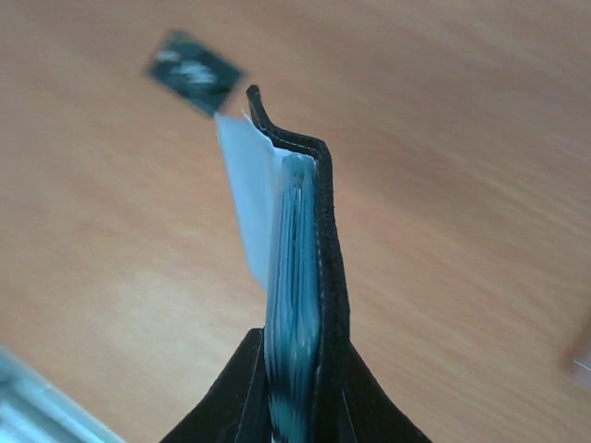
At what distance from the camera does pixel x=362, y=217 appear?
323 mm.

How much distance separates the camera from pixel x=200, y=243?
335 mm.

What's the length of the vector from pixel x=103, y=41 to pixel x=509, y=220?
409 mm.

Could you estimate how far pixel x=103, y=41 is from the camera?
346 mm.

depth of pixel x=379, y=281
320 mm.

Could you estimate how far pixel x=395, y=401 is from the camera?
318 mm.

How far into the scene is pixel x=94, y=418, counting from the camera?
342 mm.

I need to know if pixel x=509, y=220 is closer than 100 mm to the camera.
No.

